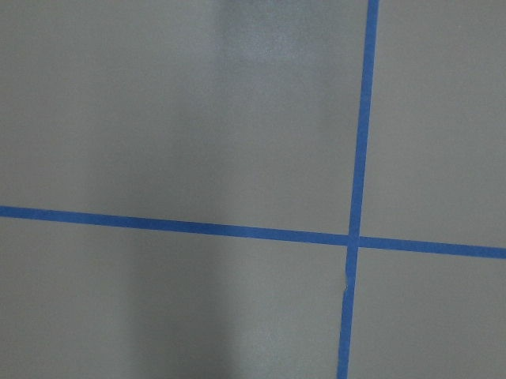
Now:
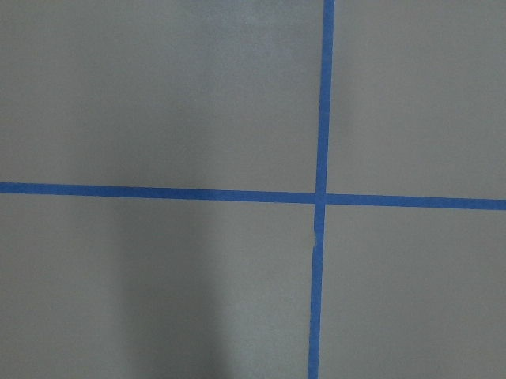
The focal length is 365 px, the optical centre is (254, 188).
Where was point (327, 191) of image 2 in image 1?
[361, 234]
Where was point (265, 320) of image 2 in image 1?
[290, 365]
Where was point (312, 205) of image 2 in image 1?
[344, 247]
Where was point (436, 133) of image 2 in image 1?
[475, 179]
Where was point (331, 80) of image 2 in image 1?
[369, 120]
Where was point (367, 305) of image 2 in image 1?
[397, 354]
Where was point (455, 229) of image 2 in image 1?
[491, 279]
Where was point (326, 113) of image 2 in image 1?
[363, 153]
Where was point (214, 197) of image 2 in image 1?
[244, 234]
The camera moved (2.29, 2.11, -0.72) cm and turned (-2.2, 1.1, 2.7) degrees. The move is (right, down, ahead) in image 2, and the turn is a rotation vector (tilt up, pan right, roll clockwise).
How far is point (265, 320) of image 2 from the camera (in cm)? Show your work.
In image 1: (290, 365)
Lens distortion: small
Without the rotation = (290, 365) rotated by (2.2, -1.1, -2.7) degrees = (290, 346)
Shift in y = 346 - 320 = 26 px
Pixels from centre = 346 - 188 = 158 px
Depth = (focal length * move down - pixels from centre * move ahead) / shift = (365 * 2.11 - 158 * (-0.72)) / 26 = (770.15 - (-113.76)) / 26 = 883.91 / 26 = 34.0 cm
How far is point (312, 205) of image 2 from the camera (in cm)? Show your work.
In image 1: (344, 247)
Lens distortion: small
Without the rotation = (344, 247) rotated by (2.2, -1.1, -2.7) degrees = (338, 228)
Shift in x = 338 - 312 = 26 px
Pixels from centre = 338 - 254 = 84 px
Depth = (focal length * move right - pixels from centre * move ahead) / shift = (365 * 2.29 - 84 * (-0.72)) / 26 = (835.85 - (-60.48)) / 26 = 896.33 / 26 = 34.5 cm
